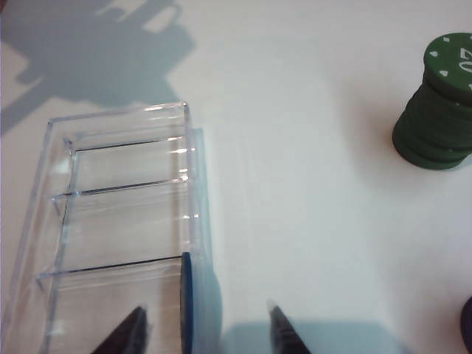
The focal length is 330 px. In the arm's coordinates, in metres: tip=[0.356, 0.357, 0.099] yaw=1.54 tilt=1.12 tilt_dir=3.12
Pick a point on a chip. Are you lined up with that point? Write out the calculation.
Chip: pixel (188, 310)
Going straight down, the gripper lands at: (221, 333)
Gap right in the image ~ -0.011 m
Gap up in the image ~ 0.005 m
Image right, in the arm's axes = (cos(yaw), sin(yaw)) = (cos(1.54), sin(1.54)) = (0.031, 1.000)
Image up, in the arm's axes = (-sin(yaw), cos(yaw)) = (-1.000, 0.031)
Move = gap right * image right + gap up * image up = -0.011 * (0.031, 1.000) + 0.005 * (-1.000, 0.031) = (-0.005, -0.011) m
New position = tip + move = (0.356, 0.357) + (-0.005, -0.011) = (0.351, 0.346) m
Length of the move = sqrt((-0.005)**2 + (-0.011)**2) = 0.012 m
Lined up (within 0.02 m)? 0.012 < 0.02, so yes
